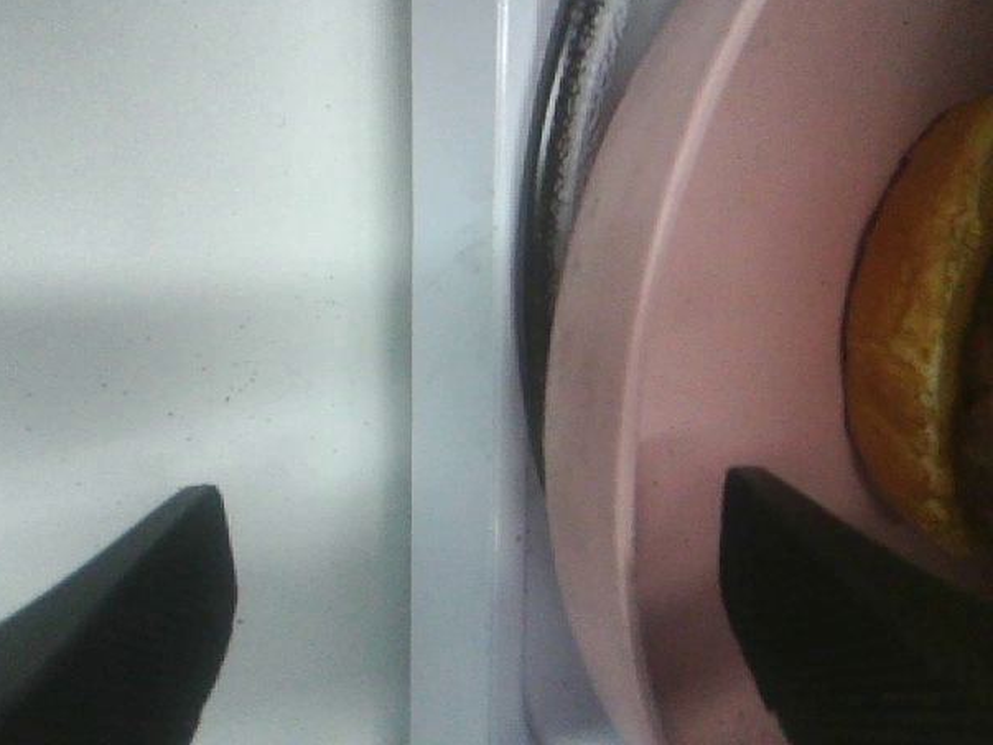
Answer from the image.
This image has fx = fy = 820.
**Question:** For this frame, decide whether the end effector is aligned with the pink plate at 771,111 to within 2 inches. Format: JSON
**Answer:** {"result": false}

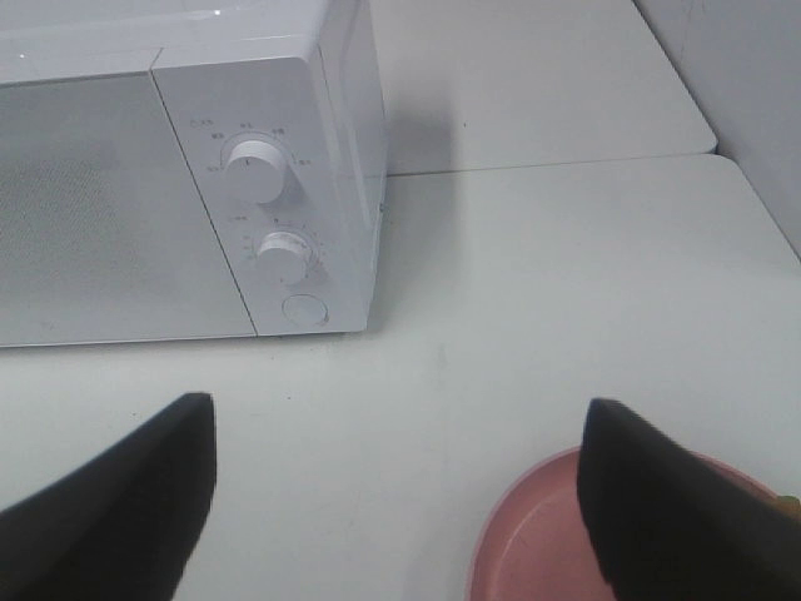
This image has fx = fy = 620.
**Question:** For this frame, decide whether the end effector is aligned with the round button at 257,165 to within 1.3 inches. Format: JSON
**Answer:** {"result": false}

